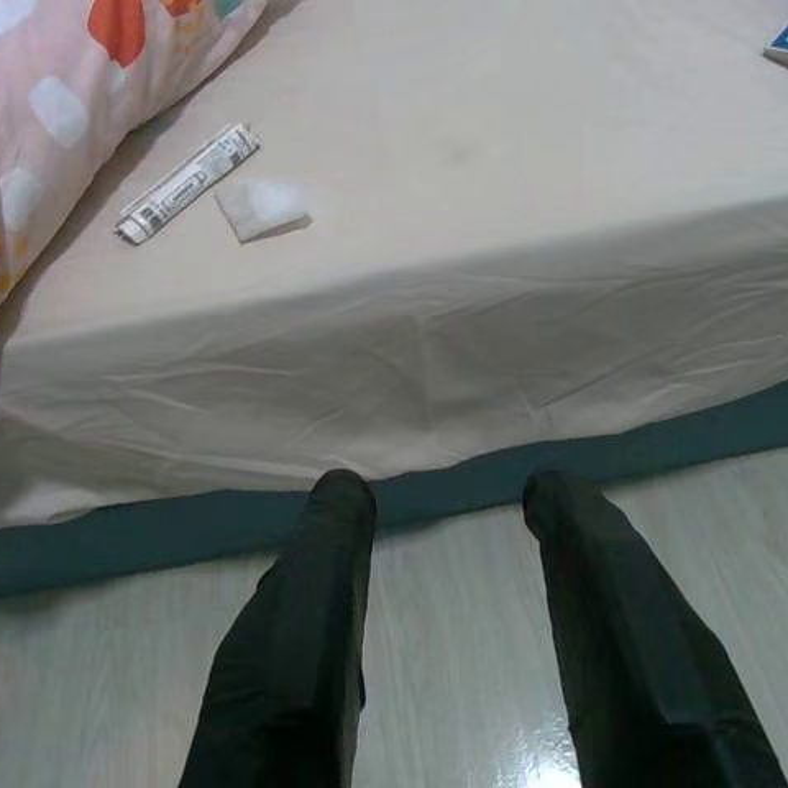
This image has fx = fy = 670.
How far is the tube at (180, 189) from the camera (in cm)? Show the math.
Actual size: about 14.2 cm
Edge pixels: (121, 237), (250, 133)
Apparent size = sqrt((250 - 121)^2 + (237 - 133)^2) = 166 px
Depth = focal length * actual size / apparent size = 670 * 14.2 / 166 = 57.3 cm
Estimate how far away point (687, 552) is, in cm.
75.3
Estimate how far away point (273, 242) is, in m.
0.515
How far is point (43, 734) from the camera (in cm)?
75.1
